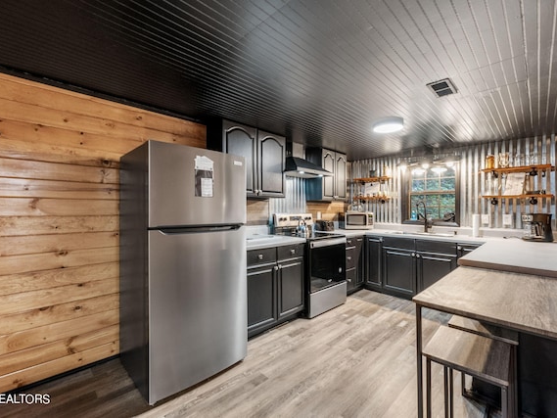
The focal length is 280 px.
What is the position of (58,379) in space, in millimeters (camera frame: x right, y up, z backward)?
(-1674, -1293, -2071)

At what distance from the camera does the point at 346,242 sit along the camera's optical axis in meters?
3.80

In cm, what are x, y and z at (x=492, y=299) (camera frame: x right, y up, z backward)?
(100, -42, -129)

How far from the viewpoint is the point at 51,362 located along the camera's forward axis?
2.04 meters

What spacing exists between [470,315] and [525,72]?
1.84 metres

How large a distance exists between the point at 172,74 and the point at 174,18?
646 mm

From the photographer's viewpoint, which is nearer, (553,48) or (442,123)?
(553,48)

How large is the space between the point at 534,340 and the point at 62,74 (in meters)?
3.44

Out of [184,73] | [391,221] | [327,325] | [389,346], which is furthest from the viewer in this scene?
[391,221]

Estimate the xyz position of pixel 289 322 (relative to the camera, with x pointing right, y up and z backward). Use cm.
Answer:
(12, -126, -306)

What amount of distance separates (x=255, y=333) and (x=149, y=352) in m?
1.11

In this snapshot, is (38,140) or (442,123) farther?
(442,123)

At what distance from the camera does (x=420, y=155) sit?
444cm

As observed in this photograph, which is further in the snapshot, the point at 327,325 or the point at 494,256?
the point at 327,325

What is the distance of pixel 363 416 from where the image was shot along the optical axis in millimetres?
1709

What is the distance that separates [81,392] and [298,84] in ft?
8.99

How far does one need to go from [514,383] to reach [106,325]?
272 cm

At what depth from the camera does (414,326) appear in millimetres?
2945

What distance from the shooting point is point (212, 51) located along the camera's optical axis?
1.67 m

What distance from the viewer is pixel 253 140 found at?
3102mm

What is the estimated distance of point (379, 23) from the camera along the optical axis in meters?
1.45

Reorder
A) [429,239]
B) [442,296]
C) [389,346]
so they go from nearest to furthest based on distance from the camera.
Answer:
1. [442,296]
2. [389,346]
3. [429,239]

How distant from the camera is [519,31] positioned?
1493 millimetres
